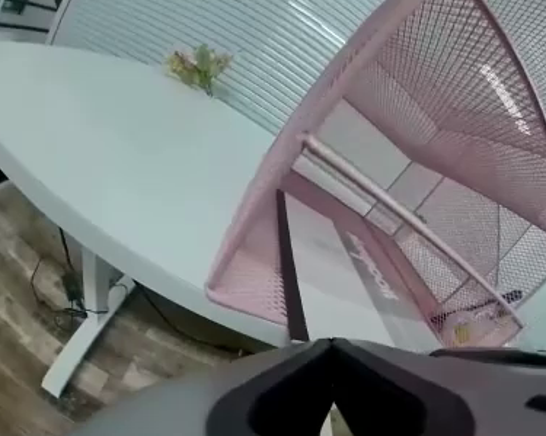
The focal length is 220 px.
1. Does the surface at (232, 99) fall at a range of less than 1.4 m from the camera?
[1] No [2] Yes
2
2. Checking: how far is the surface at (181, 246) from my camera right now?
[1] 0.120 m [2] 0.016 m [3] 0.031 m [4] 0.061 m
1
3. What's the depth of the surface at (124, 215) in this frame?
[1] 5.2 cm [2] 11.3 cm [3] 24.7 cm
2
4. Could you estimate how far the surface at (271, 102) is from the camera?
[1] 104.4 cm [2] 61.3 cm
2
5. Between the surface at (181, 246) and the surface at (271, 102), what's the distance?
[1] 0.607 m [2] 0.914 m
1
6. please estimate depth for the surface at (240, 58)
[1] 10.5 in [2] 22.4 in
2
